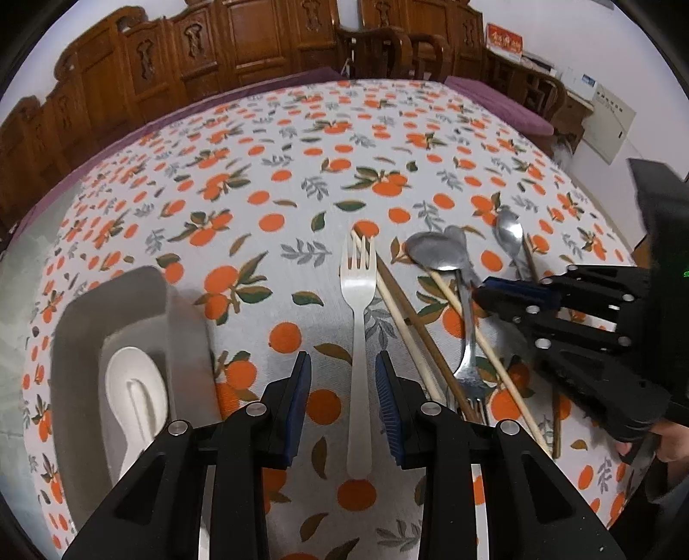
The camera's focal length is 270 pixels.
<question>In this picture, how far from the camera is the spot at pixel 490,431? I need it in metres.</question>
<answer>The spot at pixel 490,431 sits about 0.070 m away.</answer>
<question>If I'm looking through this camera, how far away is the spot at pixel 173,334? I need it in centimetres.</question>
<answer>Maybe 11.2 cm.</answer>
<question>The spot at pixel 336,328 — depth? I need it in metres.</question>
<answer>0.167 m from the camera.</answer>
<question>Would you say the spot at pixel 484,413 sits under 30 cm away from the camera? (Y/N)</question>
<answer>Y</answer>
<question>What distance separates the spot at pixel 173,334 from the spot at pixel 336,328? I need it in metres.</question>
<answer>Around 0.098 m, point to point.</answer>
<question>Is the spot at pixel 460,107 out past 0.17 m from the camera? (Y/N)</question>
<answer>Y</answer>
